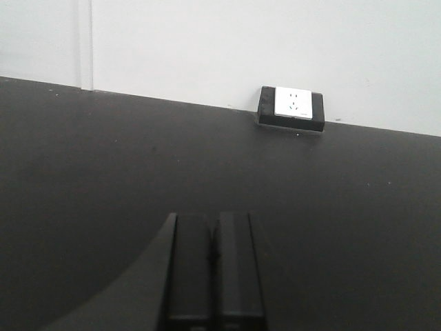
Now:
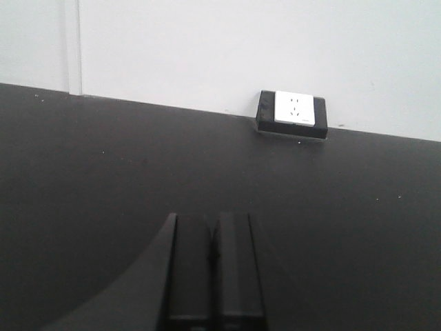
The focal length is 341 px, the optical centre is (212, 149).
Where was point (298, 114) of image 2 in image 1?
[296, 108]
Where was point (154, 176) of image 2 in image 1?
[162, 163]
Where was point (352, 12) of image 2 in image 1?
[348, 12]
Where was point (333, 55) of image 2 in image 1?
[331, 53]
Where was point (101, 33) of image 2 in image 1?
[111, 31]
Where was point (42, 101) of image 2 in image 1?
[56, 95]
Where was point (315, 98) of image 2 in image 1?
[313, 93]
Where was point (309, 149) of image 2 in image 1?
[306, 141]
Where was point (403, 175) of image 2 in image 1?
[394, 165]
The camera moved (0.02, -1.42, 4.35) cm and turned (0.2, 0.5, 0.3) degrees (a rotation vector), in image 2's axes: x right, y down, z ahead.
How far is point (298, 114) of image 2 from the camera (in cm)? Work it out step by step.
Match in image 1: (296, 108)
Lens distortion: small
With the camera's turn undone = (296, 108) rotated by (-0.2, -0.5, -0.3) degrees = (293, 109)
Disparity in x = 293 − 298 = -5 px, too small to triangulate
Depth ≈ 73.0 cm
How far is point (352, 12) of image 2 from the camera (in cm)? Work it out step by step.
Match in image 1: (348, 12)
Lens distortion: small
With the camera's turn undone = (348, 12) rotated by (-0.2, -0.5, -0.3) degrees = (344, 13)
Disparity in x = 344 − 352 = -8 px, too small to triangulate
Depth ≈ 70.3 cm
